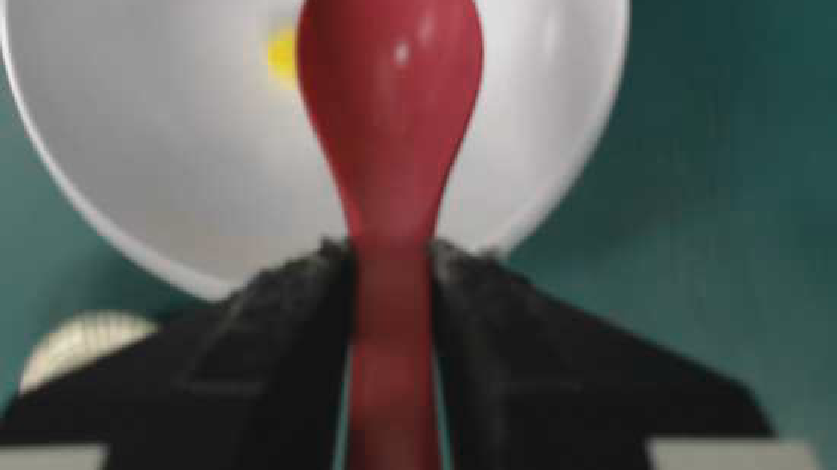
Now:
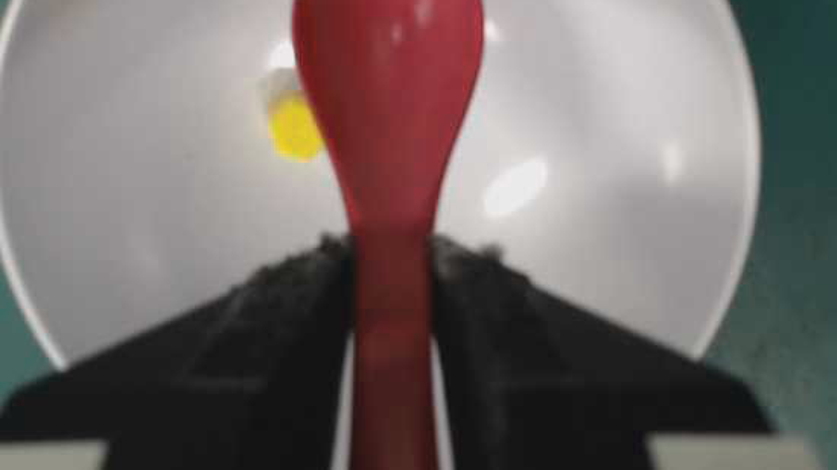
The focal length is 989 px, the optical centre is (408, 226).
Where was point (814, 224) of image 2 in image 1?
[718, 100]
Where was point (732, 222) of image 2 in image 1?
[611, 31]
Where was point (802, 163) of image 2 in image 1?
[705, 46]
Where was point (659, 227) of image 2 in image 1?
[561, 60]
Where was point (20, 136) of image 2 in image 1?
out of view
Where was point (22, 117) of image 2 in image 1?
out of view
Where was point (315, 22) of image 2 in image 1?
moved
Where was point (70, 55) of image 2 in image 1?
out of view
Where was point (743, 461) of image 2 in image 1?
on the gripper
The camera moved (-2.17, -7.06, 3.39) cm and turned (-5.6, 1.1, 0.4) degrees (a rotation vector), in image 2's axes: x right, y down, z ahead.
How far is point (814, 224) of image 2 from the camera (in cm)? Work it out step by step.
Match in image 1: (718, 100)
Lens distortion: small
Without the rotation = (718, 100) rotated by (5.6, -1.1, -0.4) degrees = (701, -1)
Shift in y = -1 − 224 = -225 px
Pixels from centre = -1 − 226 = -227 px
Depth = (focal length × move down − pixels from centre × move ahead) / shift = (989 × (-7.06) − (-227) × 3.39) / (-225) = (-6982.34 − (-769.53)) / (-225) = -6212.81 / (-225) = 27.6 cm
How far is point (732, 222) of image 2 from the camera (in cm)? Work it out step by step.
Match in image 1: (611, 31)
Lens distortion: small
Without the rotation = (611, 31) rotated by (5.6, -1.1, -0.4) degrees = (594, -72)
Shift in y = -72 − 222 = -294 px
Pixels from centre = -72 − 226 = -298 px
Depth = (focal length × move down − pixels from centre × move ahead) / shift = (989 × (-7.06) − (-298) × 3.39) / (-294) = (-6982.34 − (-1010.22)) / (-294) = -5972.12 / (-294) = 20.3 cm
